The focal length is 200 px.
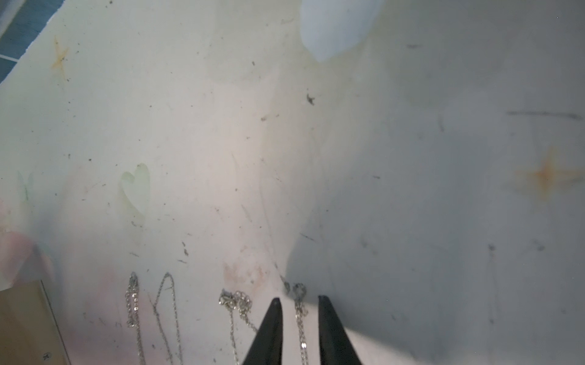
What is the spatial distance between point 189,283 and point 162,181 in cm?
6.6

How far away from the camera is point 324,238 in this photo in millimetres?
96

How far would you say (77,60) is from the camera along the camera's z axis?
165 mm

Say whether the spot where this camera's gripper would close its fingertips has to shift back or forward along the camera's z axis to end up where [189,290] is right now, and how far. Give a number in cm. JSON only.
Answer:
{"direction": "forward", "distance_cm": 4.0}

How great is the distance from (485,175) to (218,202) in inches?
4.78

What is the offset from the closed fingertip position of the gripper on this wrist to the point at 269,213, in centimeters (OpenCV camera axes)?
(-1.4, -3.9, 1.1)

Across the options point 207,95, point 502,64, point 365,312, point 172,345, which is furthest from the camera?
point 172,345

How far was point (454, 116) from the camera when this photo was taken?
73mm

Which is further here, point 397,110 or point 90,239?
point 90,239

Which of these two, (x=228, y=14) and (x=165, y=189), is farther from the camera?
(x=165, y=189)

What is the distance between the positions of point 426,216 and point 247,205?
0.083 metres

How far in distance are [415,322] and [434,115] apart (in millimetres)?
77

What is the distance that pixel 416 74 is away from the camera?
3.03 inches

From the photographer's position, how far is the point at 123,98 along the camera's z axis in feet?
0.481

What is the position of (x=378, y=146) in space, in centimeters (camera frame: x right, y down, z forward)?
(3.4, -1.6, 8.4)

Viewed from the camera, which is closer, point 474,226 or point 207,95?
point 474,226

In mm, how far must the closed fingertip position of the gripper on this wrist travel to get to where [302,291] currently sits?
8

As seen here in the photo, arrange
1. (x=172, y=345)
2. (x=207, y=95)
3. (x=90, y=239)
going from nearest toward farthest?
1. (x=207, y=95)
2. (x=172, y=345)
3. (x=90, y=239)

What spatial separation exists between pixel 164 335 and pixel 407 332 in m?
0.162

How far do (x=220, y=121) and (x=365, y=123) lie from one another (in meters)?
0.077

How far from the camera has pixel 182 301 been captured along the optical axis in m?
0.139

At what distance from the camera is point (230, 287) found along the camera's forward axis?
121 mm

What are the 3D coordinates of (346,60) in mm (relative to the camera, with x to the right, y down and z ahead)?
(22, -51, 86)

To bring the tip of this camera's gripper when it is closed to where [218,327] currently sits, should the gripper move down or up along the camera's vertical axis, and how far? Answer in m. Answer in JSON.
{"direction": "down", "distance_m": 0.030}

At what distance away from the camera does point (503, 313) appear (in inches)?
2.84

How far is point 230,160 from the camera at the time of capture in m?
0.114

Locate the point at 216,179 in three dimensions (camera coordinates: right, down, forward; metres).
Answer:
(-0.046, -0.005, 0.119)
